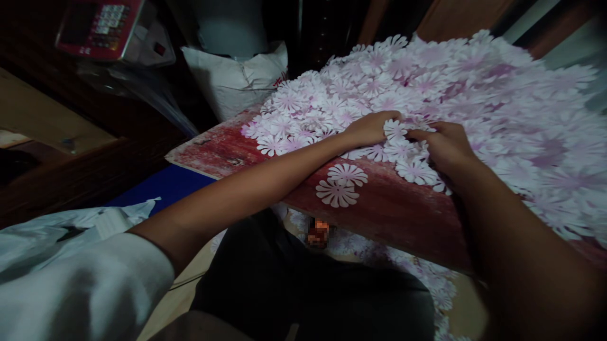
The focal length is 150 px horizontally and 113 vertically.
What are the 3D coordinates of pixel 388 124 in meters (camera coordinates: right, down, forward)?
(0.147, -0.098, 0.237)

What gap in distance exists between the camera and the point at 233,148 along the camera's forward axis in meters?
0.271

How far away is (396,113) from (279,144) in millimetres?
221

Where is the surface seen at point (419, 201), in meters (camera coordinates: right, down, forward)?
(0.173, 0.058, 0.209)

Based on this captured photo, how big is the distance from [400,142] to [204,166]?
1.088 ft

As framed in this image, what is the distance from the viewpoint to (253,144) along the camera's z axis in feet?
0.917

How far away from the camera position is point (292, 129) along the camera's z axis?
28.7cm

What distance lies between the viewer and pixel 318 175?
234mm

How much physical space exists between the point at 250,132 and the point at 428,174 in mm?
320

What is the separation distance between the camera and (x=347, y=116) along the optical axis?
12.07 inches

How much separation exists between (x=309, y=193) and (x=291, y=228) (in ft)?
1.564

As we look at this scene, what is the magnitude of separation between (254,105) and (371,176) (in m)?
0.362

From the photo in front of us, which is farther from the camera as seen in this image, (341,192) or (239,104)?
(239,104)

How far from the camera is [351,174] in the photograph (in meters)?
0.234

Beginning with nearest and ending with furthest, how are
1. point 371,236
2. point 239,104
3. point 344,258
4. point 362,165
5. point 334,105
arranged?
point 371,236 < point 362,165 < point 334,105 < point 239,104 < point 344,258

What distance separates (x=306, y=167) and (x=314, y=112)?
17.7cm

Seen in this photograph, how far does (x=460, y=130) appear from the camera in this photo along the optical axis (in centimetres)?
22.0

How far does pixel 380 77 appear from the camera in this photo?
287 mm

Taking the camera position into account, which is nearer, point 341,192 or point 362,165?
point 341,192

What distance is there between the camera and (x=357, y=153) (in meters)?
0.264

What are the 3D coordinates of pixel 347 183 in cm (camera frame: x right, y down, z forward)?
(7.3, 2.4, 21.3)

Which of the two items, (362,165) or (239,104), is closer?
(362,165)

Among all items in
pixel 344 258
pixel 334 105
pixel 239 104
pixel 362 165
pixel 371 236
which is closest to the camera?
pixel 371 236
